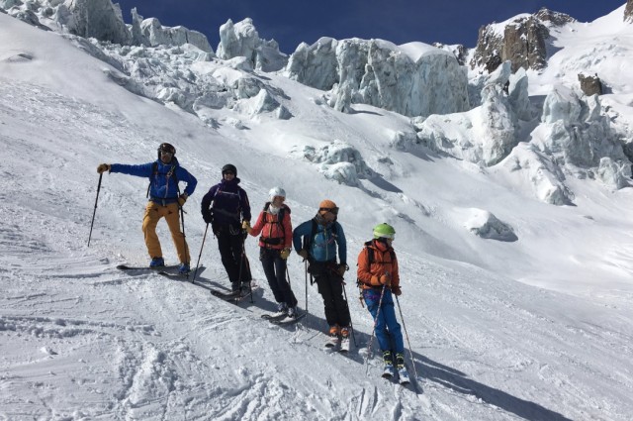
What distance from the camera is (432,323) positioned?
29.4 ft

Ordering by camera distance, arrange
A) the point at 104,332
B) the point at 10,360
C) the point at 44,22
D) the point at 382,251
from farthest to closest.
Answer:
1. the point at 44,22
2. the point at 382,251
3. the point at 104,332
4. the point at 10,360

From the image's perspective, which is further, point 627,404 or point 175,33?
point 175,33

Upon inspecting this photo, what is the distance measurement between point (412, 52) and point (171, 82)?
35628mm

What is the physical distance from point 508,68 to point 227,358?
6395cm

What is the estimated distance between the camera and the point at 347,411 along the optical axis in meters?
4.83

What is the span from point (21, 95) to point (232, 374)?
2526 cm

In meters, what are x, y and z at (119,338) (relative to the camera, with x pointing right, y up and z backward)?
(-2.40, -1.55, -5.02)

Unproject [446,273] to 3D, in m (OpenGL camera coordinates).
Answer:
(4.64, -2.26, -14.71)

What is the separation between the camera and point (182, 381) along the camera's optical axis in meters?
4.56

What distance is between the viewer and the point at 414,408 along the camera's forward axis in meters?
5.15

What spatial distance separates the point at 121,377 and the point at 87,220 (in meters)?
6.57

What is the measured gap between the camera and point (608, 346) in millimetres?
10656

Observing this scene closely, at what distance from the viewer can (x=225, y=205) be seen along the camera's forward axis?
273 inches

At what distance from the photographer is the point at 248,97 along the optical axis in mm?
42875

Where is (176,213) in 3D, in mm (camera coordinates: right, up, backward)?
(-2538, -54, -7484)

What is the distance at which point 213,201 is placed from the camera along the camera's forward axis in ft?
23.0

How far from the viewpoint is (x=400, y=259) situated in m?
15.2

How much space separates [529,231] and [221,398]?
1362 inches

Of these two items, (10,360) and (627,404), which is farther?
(627,404)

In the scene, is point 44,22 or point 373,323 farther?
point 44,22

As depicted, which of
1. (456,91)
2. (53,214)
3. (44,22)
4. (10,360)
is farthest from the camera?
(456,91)

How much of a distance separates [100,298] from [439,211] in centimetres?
2945
